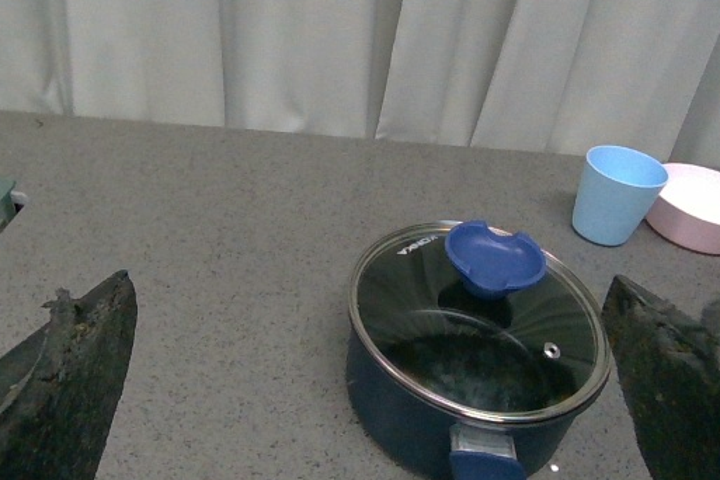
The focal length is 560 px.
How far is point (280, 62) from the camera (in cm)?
69.3
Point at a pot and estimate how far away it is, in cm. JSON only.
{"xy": [469, 385], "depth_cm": 31.7}
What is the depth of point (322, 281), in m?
0.504
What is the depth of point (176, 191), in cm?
61.2
